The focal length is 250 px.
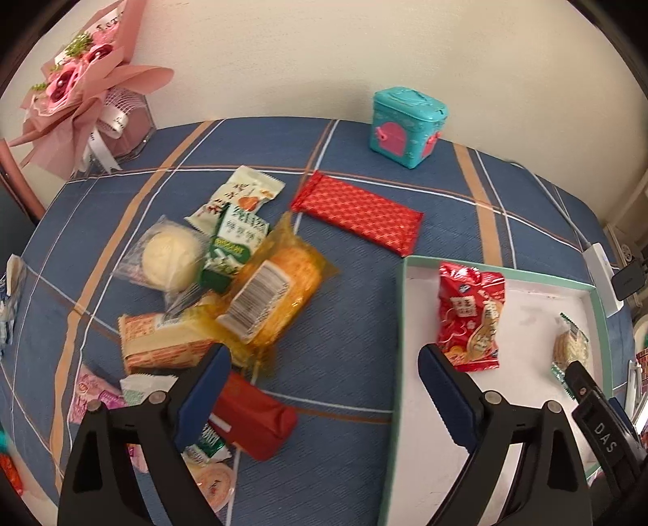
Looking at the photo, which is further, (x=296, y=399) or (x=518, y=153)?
(x=518, y=153)

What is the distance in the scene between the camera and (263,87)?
30.1cm

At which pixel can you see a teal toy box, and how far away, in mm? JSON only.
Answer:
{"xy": [407, 127], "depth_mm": 231}

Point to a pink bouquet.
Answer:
[77,89]

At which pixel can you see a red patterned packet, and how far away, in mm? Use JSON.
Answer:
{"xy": [359, 211], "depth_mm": 224}

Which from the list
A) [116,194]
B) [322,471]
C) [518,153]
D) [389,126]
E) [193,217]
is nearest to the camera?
[322,471]

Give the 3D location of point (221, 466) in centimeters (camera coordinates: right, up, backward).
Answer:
(-6.8, -12.5, -12.1)

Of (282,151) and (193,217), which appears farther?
(282,151)

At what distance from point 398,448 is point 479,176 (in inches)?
13.37

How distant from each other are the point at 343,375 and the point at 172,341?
4.80 inches

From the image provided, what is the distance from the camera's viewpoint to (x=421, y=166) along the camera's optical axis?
11.07 inches

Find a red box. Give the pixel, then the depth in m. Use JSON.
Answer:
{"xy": [253, 416], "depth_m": 0.121}

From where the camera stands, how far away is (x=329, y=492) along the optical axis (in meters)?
0.126

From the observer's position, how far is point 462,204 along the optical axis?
0.245 meters

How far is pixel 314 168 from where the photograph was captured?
0.268m

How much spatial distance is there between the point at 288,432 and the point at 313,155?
0.955ft

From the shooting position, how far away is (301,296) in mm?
160

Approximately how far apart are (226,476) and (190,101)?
52.9 centimetres

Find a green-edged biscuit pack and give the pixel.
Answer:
(569, 347)

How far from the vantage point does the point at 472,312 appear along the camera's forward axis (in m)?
0.147

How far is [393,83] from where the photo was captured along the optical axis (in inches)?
10.56

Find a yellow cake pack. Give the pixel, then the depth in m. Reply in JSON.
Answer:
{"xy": [271, 299], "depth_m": 0.146}

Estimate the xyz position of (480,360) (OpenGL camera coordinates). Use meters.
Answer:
(0.123, -0.064, -0.159)
